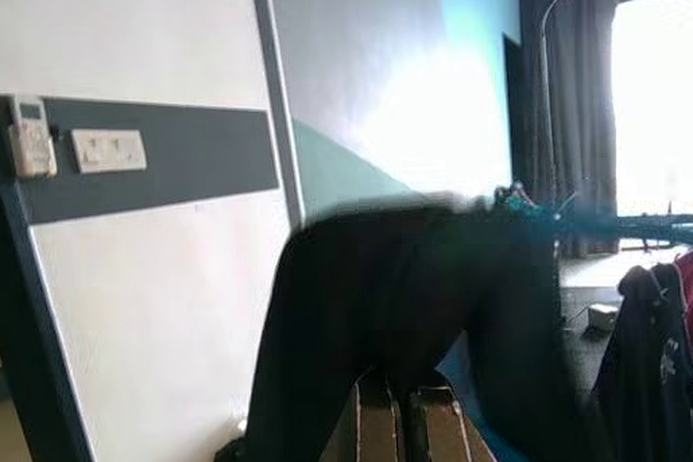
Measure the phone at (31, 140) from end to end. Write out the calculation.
Physical size ~ 12.5 cm
Endpoints: (23, 95), (37, 175)
Size in the image = sqrt((37 - 23)**2 + (175 - 95)**2) = 81 px
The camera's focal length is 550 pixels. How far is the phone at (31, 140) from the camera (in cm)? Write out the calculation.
Depth = focal length * physical size / size in the image = 550 * 12.5 / 81 = 84.9 cm
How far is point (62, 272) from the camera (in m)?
0.904
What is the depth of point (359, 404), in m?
0.085
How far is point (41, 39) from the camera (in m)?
0.872
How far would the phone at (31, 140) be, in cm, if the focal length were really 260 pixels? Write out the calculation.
Depth = focal length * physical size / size in the image = 260 * 12.5 / 81 = 40.1 cm
